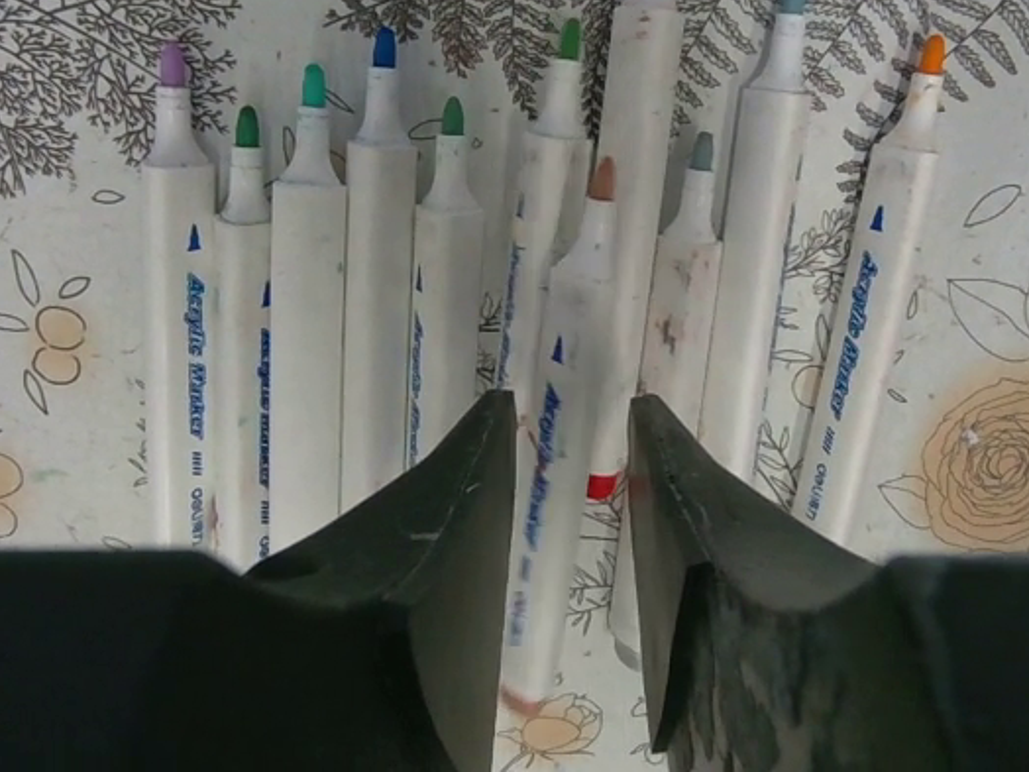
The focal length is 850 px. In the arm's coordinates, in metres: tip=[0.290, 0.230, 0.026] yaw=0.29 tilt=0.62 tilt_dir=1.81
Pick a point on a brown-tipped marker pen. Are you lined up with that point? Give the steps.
Brown-tipped marker pen: pixel (588, 281)
Where the gripper would land if lowered straight down: (571, 392)
Error right in the picture ≈ 0.003 m
Error up in the picture ≈ 0.022 m
Picture right, in the arm's axes = (cos(yaw), sin(yaw)) = (cos(0.29), sin(0.29)) = (0.958, 0.286)
Picture up, in the arm's axes = (-sin(yaw), cos(yaw)) = (-0.286, 0.958)
Move = error right * picture right + error up * picture up = 0.003 * (0.958, 0.286) + 0.022 * (-0.286, 0.958) = (-0.003, 0.022) m
New position = tip + move = (0.290, 0.230) + (-0.003, 0.022) = (0.287, 0.252) m
Distance to move = sqrt((-0.003)^2 + 0.022^2) = 0.022 m
Lined up (within 0.02 m)? 0.022 >= 0.02, so no
